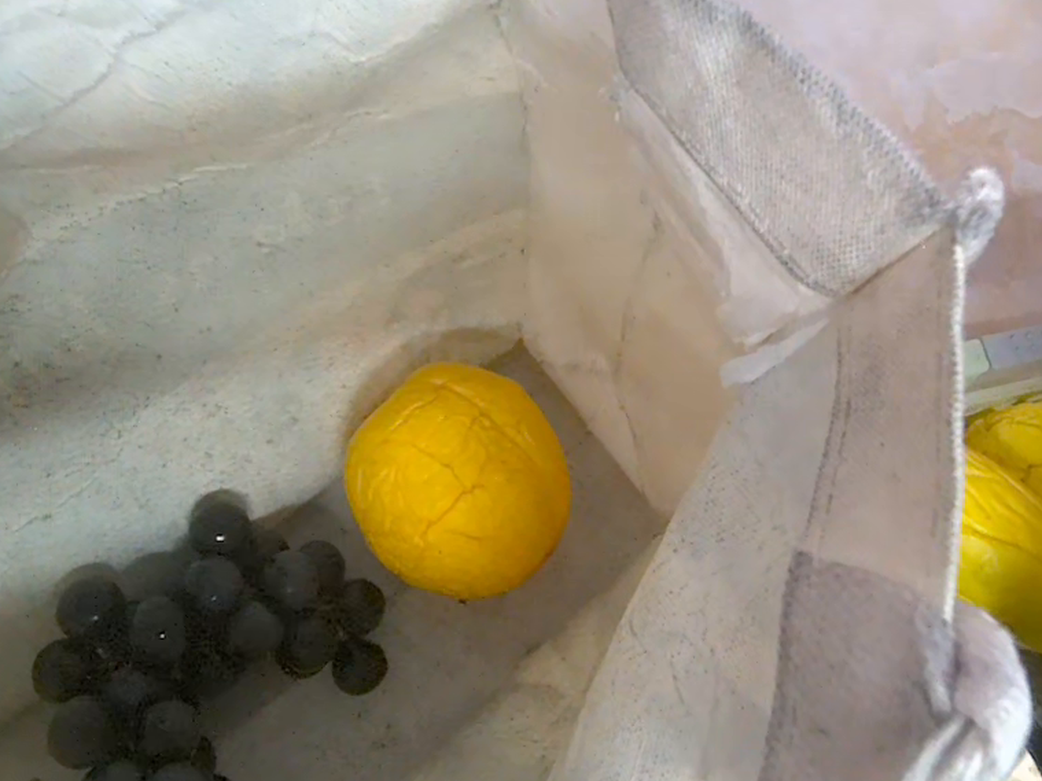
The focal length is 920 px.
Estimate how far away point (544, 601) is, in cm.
34.4
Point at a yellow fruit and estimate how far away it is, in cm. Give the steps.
Location: (453, 456)
Edges: (381, 405), (541, 565)
Size in the image = √((541 − 381)² + (565 − 405)²) = 226 px
Real size ≈ 7.2 cm
Distance from the camera = focal length × real size / size in the image = 920 × 7.2 / 226 = 29.3 cm
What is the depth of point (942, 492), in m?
0.123
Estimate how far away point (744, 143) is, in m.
0.144
